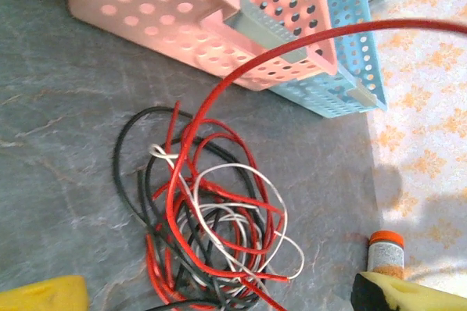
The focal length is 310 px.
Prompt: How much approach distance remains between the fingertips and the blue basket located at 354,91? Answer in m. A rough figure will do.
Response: 0.27 metres

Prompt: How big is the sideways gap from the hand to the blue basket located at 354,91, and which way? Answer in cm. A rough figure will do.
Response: right 14 centimetres

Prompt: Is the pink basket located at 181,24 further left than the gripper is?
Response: yes

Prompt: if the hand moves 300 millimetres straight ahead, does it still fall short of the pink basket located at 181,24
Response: no

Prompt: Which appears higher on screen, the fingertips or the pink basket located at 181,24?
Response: the pink basket located at 181,24

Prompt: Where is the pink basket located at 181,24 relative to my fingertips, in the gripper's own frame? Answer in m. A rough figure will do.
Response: left 0.02 metres, then up 0.07 metres, then forward 0.14 metres

